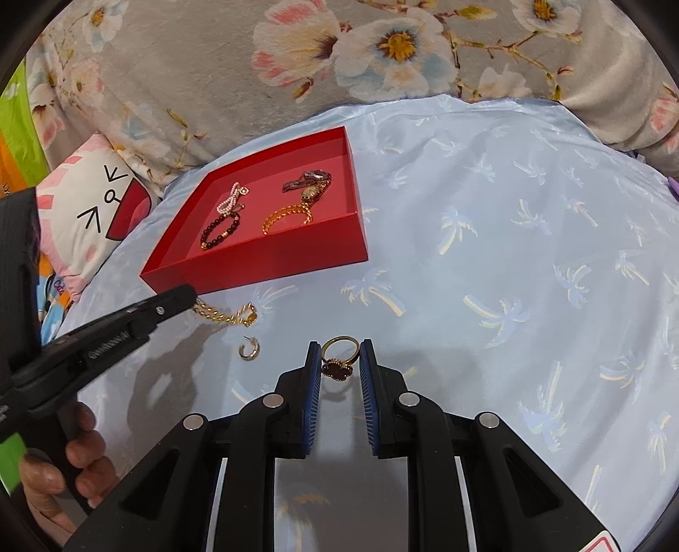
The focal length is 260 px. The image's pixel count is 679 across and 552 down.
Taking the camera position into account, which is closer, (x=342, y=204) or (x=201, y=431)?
(x=201, y=431)

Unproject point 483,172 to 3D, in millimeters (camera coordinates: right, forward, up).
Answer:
(158, 242, 126)

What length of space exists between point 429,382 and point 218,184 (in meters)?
0.430

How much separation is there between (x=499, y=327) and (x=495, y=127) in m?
0.315

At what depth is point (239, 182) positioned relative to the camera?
394 mm

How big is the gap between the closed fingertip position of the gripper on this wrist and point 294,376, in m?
0.039

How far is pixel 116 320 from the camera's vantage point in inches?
3.59

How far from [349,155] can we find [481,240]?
160 millimetres

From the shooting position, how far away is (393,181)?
287mm

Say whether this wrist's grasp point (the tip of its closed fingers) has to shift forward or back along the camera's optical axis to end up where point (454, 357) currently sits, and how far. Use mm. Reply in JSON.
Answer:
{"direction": "forward", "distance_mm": 19}

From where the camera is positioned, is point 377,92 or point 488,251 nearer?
point 488,251

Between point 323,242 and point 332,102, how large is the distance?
0.392 metres

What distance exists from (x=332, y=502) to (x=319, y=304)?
14.2cm

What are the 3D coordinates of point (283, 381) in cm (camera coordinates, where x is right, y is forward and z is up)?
(-2.2, 9.3, -3.6)

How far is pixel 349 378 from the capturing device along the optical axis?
15.9 cm

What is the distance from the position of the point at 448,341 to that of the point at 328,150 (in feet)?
1.079

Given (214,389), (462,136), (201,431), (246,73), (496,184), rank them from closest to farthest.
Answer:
1. (201,431)
2. (214,389)
3. (496,184)
4. (462,136)
5. (246,73)

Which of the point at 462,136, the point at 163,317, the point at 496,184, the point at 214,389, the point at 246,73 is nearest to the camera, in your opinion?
the point at 163,317

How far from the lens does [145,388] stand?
0.187 m

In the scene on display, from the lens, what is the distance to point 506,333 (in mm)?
147

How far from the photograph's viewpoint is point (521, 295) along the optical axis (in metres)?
0.159

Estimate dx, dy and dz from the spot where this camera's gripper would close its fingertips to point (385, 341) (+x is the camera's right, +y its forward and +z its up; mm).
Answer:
(28, 40, 0)

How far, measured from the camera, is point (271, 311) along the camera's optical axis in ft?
0.692

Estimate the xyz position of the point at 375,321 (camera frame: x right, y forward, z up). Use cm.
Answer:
(2.4, 18.1, -2.5)

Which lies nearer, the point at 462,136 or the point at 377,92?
the point at 462,136

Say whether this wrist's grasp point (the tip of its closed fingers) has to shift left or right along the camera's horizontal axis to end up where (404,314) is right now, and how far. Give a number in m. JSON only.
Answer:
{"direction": "right", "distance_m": 0.043}

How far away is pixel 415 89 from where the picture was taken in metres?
0.381
